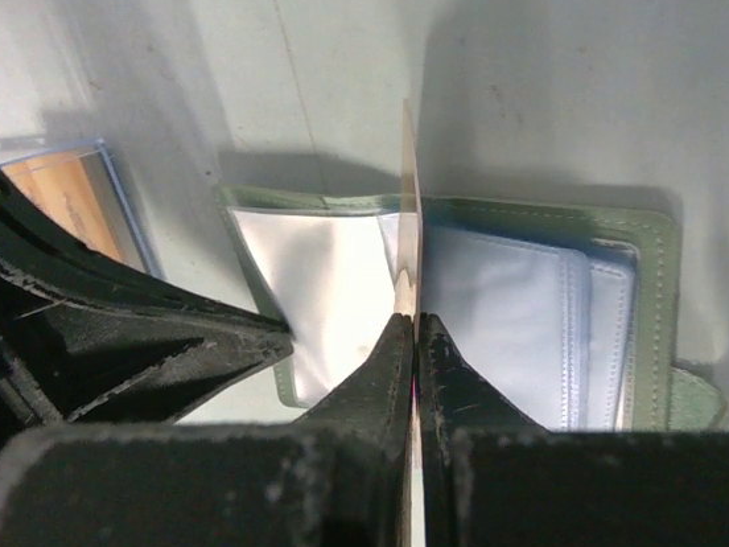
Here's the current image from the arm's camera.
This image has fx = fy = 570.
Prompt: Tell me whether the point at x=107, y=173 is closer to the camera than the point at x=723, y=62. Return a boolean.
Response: False

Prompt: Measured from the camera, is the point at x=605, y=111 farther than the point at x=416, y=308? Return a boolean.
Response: False

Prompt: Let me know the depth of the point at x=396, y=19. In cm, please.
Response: 14.2

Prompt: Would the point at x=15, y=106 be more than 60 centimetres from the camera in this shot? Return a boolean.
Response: False

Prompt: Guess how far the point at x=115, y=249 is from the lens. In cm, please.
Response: 27.5

